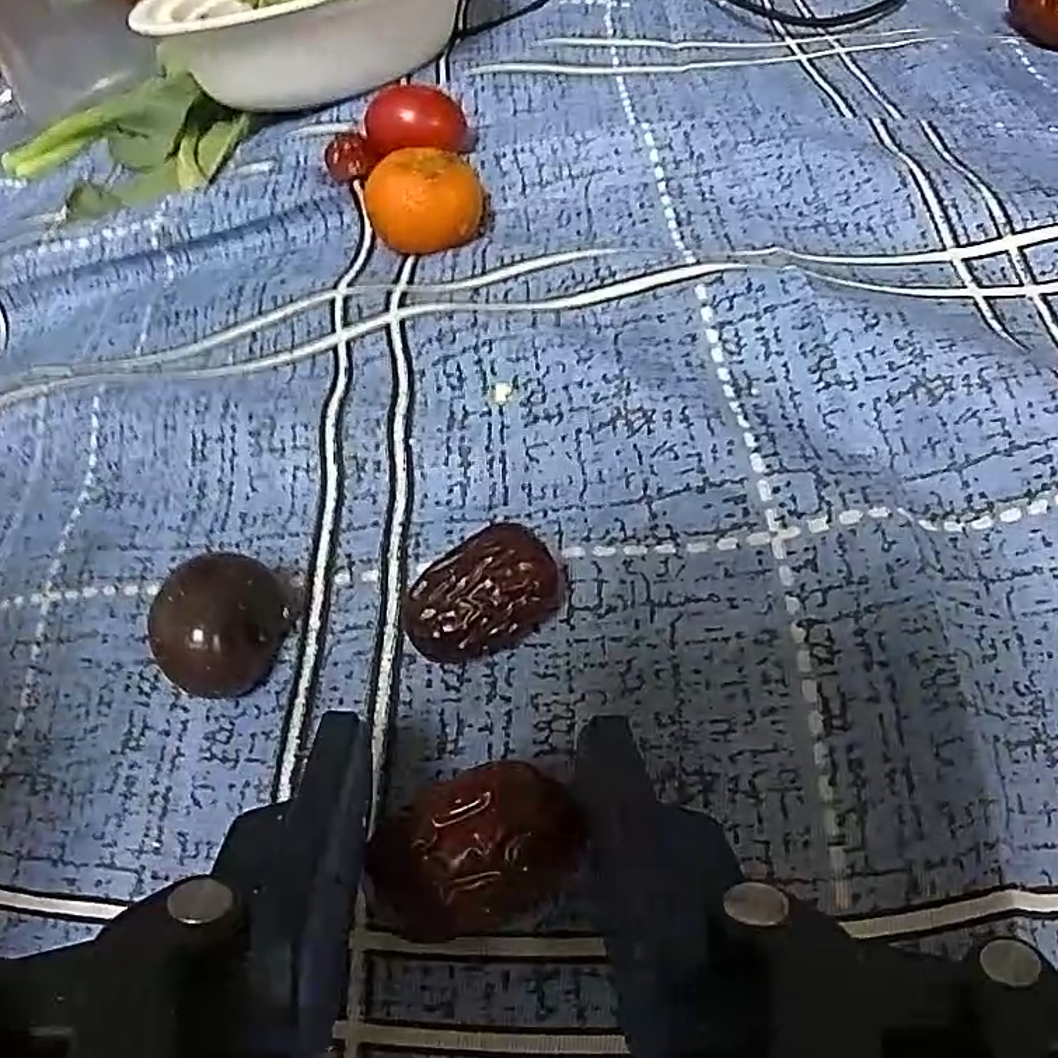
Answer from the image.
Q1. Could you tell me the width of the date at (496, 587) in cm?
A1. 1.9 centimeters

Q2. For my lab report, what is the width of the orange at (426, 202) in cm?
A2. 3.3 centimeters

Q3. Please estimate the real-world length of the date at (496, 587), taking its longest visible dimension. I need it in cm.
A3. 2.7 centimeters

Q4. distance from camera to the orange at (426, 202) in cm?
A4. 21.7 centimeters

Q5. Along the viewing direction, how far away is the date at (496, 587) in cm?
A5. 13.9 centimeters

